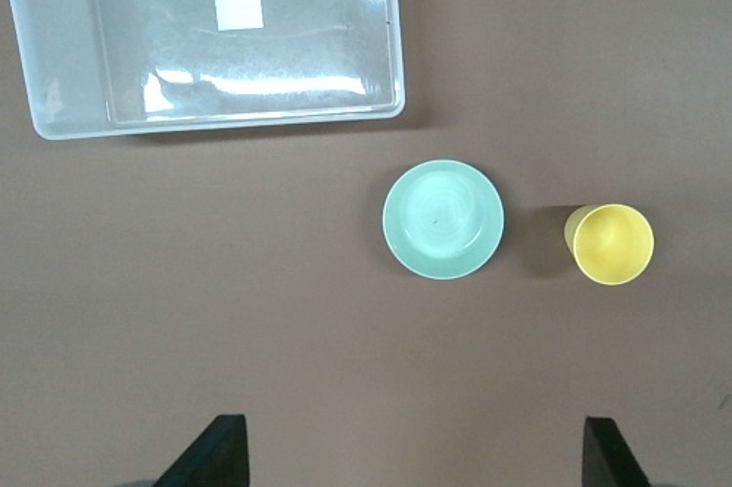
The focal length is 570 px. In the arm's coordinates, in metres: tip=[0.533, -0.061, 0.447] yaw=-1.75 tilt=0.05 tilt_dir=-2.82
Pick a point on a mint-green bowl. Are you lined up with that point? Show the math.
Mint-green bowl: at (444, 215)
Going straight down, the gripper lands at: (431, 239)
Offset right in the image ≈ 0.014 m
Offset up in the image ≈ 0.025 m
Image right, in the arm's axes = (cos(yaw), sin(yaw)) = (cos(-1.75), sin(-1.75)) = (-0.178, -0.984)
Image up, in the arm's axes = (-sin(yaw), cos(yaw)) = (0.984, -0.178)
Move = offset right · image right + offset up · image up = 0.014 · (-0.178, -0.984) + 0.025 · (0.984, -0.178) = (0.022, -0.018) m
New position = tip + move = (0.533, -0.061) + (0.022, -0.018) = (0.555, -0.079) m
Length of the move = √(0.022² + (-0.018)²) = 0.028 m
Lined up (within 0.02 m)? 0.028 ≥ 0.02, so no
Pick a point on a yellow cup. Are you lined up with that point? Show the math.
Yellow cup: at (609, 237)
Going straight down, the gripper lands at: (431, 239)
Offset right in the image ≈ 0.177 m
Offset up in the image ≈ 0.004 m
Image right, in the arm's axes = (cos(yaw), sin(yaw)) = (cos(-1.75), sin(-1.75)) = (-0.178, -0.984)
Image up, in the arm's axes = (-sin(yaw), cos(yaw)) = (0.984, -0.178)
Move = offset right · image right + offset up · image up = 0.177 · (-0.178, -0.984) + 0.004 · (0.984, -0.178) = (-0.028, -0.175) m
New position = tip + move = (0.533, -0.061) + (-0.028, -0.175) = (0.505, -0.236) m
Length of the move = √((-0.028)² + (-0.175)²) = 0.177 m
Lined up (within 0.02 m)? 0.177 ≥ 0.02, so no
